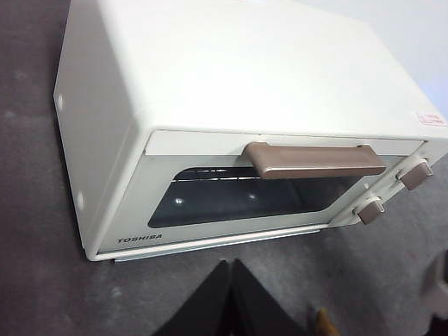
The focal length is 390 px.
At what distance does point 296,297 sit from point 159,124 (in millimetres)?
307

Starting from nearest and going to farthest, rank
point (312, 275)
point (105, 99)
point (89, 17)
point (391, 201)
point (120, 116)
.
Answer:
point (120, 116) → point (105, 99) → point (89, 17) → point (312, 275) → point (391, 201)

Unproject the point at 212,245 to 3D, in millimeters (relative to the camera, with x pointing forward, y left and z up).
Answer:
(422, 13, -85)

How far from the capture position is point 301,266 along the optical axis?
487 millimetres

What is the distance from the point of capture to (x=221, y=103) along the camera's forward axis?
266mm

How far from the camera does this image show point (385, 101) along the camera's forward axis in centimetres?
38.5

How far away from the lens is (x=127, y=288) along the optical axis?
37.5 cm

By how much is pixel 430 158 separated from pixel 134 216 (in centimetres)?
31.8

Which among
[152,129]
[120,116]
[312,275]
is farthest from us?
[312,275]

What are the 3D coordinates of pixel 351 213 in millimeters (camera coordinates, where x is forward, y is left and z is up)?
(501, -164, -59)

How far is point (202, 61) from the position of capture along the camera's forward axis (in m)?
0.289

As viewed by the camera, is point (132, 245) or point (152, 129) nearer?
point (152, 129)

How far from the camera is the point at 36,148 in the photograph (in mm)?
433

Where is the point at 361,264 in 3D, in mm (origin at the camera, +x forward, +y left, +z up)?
(537, -190, -133)

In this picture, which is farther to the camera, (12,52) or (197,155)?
(12,52)

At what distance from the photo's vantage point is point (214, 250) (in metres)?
0.447

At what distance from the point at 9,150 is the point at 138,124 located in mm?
253

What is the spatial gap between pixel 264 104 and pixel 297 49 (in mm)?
116

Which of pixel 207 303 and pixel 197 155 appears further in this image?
pixel 197 155

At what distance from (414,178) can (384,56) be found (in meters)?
0.152

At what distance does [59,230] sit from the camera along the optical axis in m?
0.384

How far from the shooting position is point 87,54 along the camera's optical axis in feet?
1.053

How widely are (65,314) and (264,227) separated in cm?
21.6
